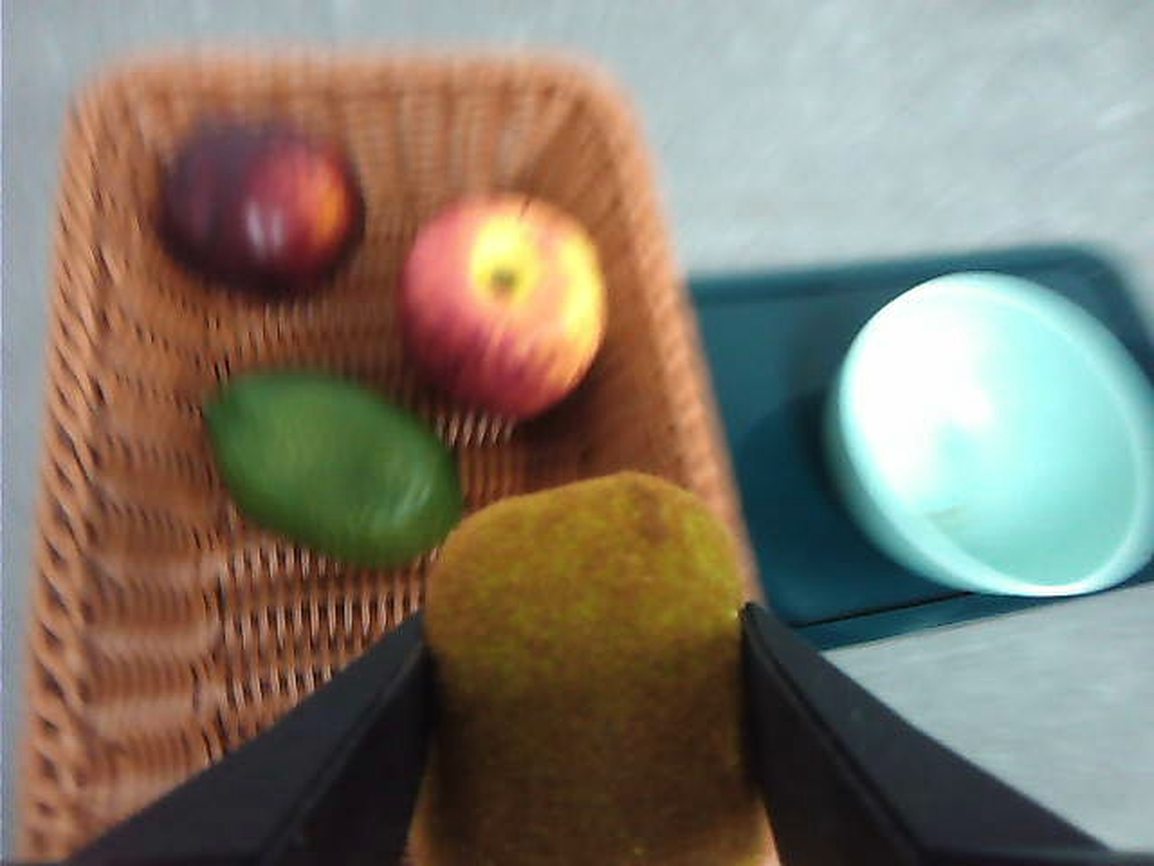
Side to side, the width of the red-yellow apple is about 66mm.
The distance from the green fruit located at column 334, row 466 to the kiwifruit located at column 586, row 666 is 165mm.
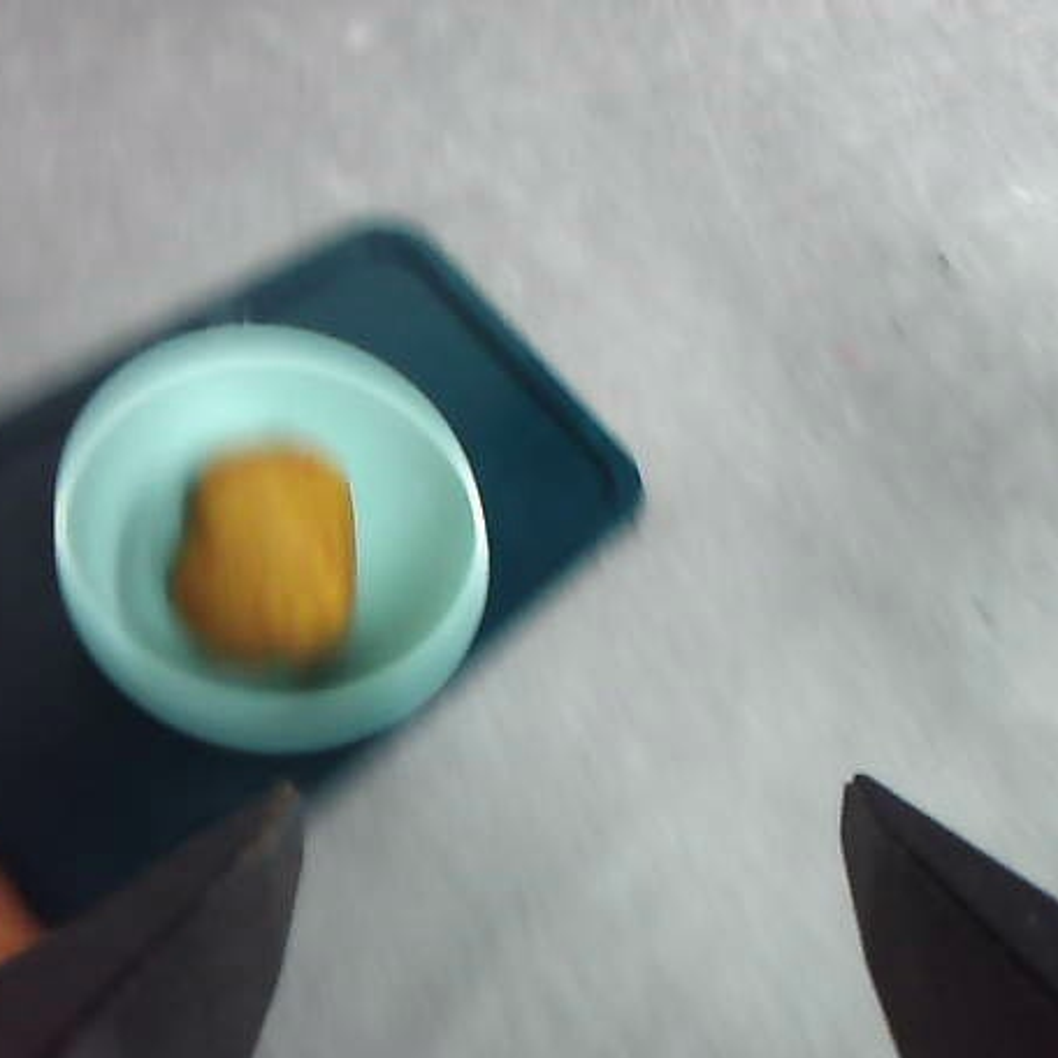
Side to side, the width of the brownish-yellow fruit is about 53mm.
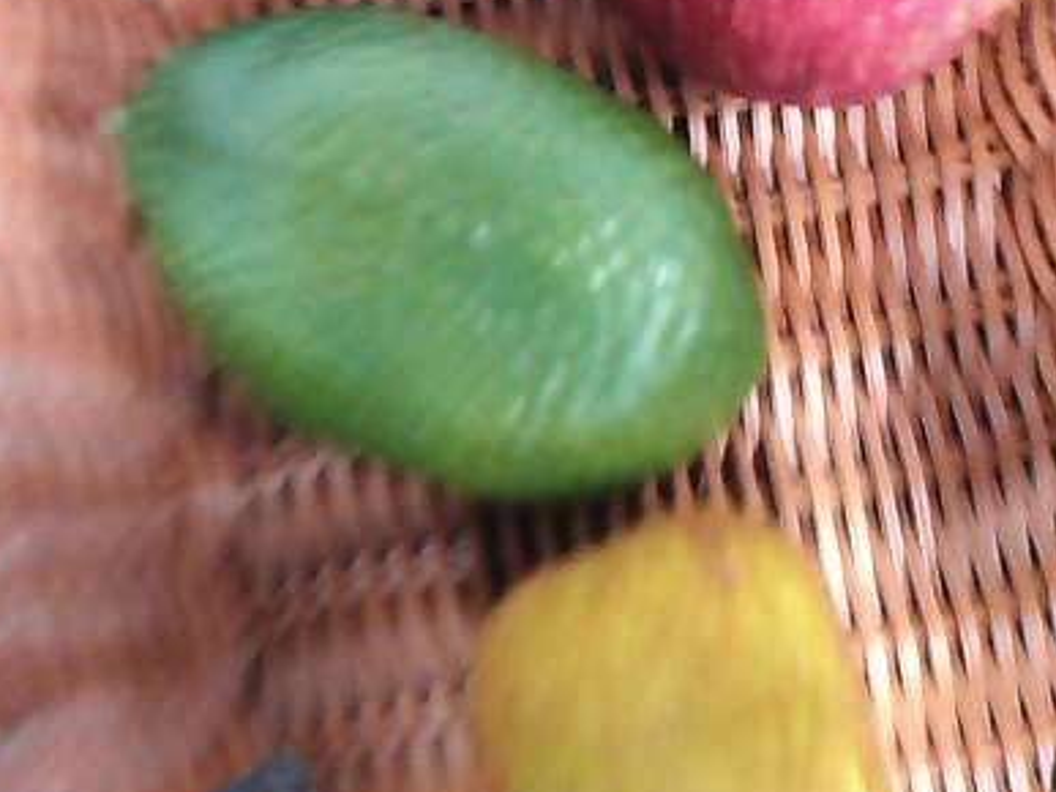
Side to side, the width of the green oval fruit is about 53mm.
